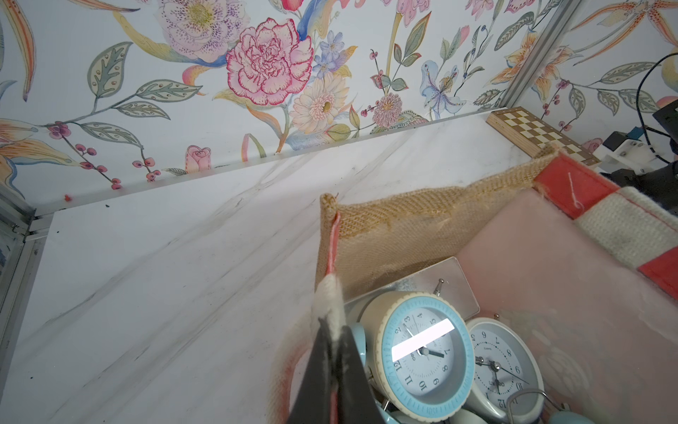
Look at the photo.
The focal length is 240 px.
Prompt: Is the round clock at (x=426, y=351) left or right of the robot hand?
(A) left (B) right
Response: B

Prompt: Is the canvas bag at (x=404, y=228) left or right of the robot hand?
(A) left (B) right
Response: B

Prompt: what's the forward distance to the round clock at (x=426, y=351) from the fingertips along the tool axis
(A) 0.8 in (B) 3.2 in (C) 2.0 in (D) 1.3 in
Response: C

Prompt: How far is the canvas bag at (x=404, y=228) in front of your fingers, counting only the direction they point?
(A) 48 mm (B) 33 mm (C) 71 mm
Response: C

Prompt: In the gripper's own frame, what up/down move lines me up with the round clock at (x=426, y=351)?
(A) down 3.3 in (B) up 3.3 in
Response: A

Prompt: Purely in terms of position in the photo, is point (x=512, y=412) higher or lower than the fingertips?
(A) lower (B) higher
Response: A

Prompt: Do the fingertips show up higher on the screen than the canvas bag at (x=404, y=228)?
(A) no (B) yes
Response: A

